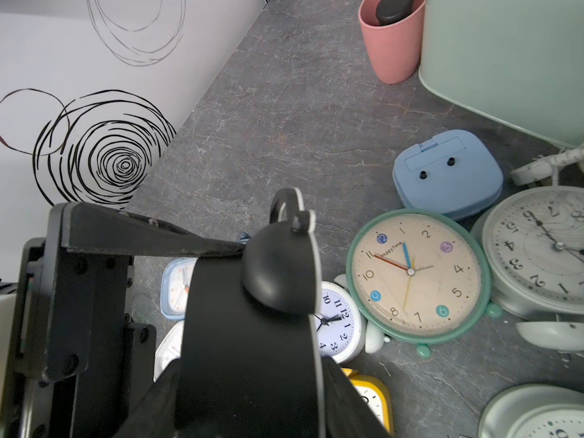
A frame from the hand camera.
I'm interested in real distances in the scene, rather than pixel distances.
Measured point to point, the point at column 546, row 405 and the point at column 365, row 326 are 14cm apart.
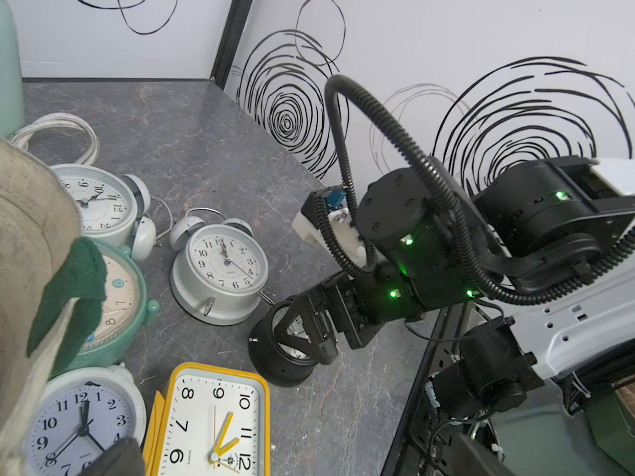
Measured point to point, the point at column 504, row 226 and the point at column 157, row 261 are 37cm apart.
